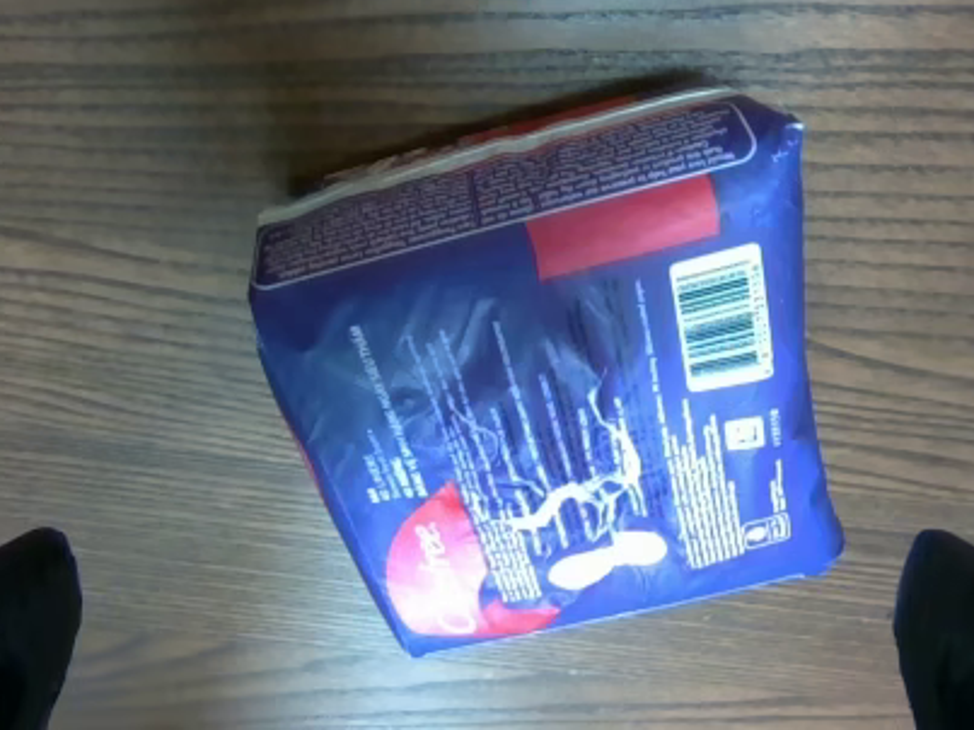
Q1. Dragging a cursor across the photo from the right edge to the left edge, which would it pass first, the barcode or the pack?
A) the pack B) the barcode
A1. B) the barcode

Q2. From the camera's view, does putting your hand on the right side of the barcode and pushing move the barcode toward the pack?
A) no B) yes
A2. B) yes

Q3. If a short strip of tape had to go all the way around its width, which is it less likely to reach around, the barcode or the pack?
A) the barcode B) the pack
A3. B) the pack

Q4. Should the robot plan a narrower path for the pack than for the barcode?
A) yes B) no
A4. B) no

